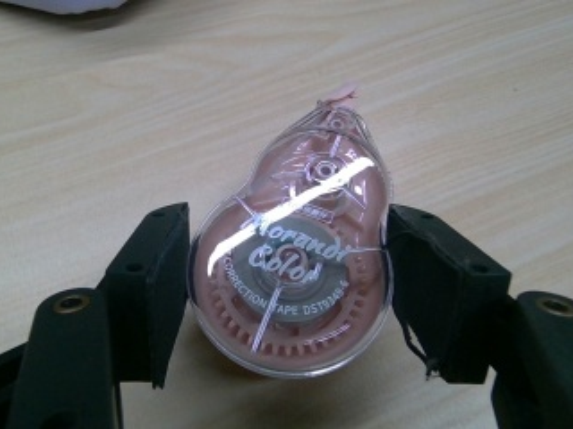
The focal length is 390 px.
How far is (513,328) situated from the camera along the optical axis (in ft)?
0.228

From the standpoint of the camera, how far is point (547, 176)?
0.159 metres

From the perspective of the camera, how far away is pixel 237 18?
0.196 meters

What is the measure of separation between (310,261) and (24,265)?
0.305ft

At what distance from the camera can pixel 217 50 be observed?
180mm

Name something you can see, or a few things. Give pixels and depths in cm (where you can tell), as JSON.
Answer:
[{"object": "pink correction tape dispenser", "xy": [292, 260], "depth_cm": 8.7}, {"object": "case", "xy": [68, 4]}]

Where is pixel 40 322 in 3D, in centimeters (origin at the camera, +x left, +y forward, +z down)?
(3.9, 5.9, 1.7)

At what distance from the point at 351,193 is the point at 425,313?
0.032 m

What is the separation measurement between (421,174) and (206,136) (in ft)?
0.277

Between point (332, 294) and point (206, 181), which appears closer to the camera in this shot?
point (332, 294)

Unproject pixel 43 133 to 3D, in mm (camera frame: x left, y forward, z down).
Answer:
(95, 144, -32)

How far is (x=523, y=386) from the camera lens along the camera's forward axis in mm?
66

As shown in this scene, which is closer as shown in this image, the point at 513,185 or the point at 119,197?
the point at 119,197

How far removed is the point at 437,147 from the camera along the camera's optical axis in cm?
16.1

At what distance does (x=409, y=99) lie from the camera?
175 mm

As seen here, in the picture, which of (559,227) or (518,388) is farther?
(559,227)

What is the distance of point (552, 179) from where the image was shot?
0.520 feet

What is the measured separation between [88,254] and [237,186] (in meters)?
0.055
